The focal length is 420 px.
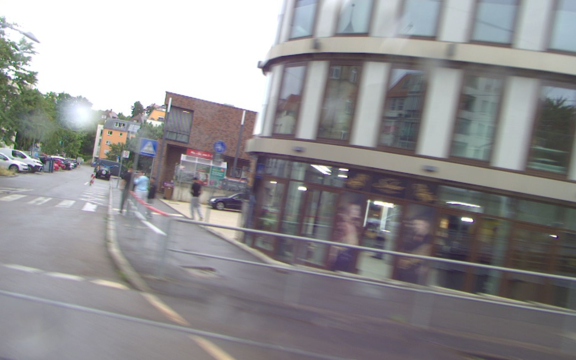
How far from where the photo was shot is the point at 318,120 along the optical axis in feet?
39.7

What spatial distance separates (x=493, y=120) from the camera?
1089cm

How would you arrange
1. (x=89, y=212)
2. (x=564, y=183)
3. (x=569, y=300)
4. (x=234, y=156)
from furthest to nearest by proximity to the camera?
1. (x=234, y=156)
2. (x=89, y=212)
3. (x=569, y=300)
4. (x=564, y=183)

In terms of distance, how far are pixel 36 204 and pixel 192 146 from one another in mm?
23989

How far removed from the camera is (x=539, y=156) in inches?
431

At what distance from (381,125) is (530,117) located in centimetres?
355

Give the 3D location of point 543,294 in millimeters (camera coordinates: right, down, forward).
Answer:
(6178, 2675, 10226)

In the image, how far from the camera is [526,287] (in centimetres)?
1187

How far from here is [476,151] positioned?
1073cm

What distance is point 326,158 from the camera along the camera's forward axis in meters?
11.6

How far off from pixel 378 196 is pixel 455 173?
1957 mm

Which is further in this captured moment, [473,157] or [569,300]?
[569,300]

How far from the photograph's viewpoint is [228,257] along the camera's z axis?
9393 millimetres

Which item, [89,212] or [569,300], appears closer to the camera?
[569,300]

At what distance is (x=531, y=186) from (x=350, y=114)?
5021 mm

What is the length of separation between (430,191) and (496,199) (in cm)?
311

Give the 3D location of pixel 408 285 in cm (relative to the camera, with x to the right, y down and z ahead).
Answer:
(255, 215, 892)

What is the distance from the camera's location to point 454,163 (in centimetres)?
1051

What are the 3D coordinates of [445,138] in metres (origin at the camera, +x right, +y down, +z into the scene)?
(3.99, -1.02, 10.84)

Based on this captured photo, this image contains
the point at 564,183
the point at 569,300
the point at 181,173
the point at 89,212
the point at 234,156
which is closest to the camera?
the point at 564,183

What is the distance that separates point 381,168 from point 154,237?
6058mm

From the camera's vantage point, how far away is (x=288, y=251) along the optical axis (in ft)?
44.2

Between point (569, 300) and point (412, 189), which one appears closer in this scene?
point (412, 189)
